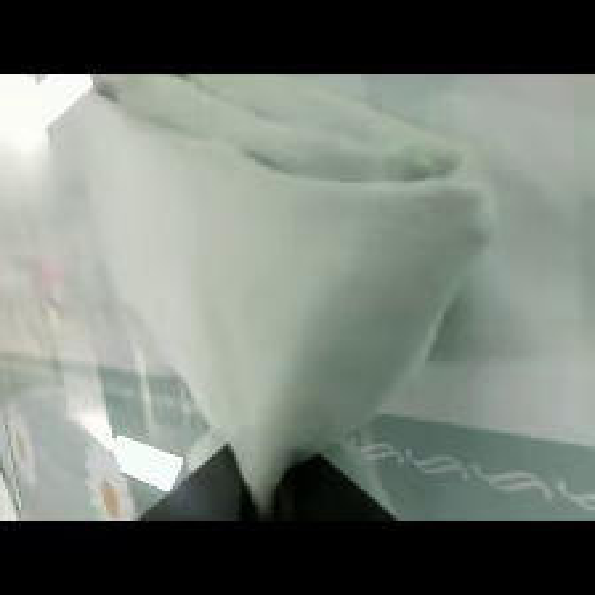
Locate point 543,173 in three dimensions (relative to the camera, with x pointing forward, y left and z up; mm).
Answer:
(184, -86, 48)

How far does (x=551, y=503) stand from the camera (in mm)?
215

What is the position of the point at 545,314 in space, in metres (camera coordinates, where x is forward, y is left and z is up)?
(0.198, -0.093, 0.005)

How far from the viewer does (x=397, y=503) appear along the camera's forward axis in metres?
0.261

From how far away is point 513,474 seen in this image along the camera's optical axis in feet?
0.735

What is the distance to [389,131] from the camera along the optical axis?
0.692 feet

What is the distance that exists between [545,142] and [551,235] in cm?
2.8

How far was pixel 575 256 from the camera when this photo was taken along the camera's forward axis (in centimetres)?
18.5

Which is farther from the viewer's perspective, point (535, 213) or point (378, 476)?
point (378, 476)

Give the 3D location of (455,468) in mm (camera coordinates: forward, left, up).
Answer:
(244, -79, -55)

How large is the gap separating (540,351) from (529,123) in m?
0.073

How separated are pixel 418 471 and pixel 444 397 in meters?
0.039

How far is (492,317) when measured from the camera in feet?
0.701

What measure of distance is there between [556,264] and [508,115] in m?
0.048

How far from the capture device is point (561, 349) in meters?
0.197

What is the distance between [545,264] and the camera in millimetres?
193

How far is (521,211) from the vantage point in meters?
0.194

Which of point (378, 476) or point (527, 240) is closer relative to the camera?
point (527, 240)

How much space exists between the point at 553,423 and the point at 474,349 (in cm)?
3.6

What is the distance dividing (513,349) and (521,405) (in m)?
0.021

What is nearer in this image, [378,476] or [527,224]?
[527,224]
